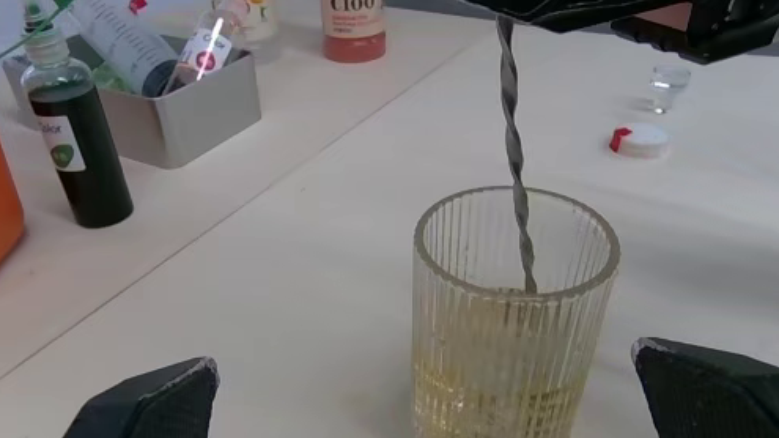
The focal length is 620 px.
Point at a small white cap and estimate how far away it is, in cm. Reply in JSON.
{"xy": [638, 139], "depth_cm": 43.5}
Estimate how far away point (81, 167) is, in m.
0.370
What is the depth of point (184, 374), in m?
0.089
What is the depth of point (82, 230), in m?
0.400
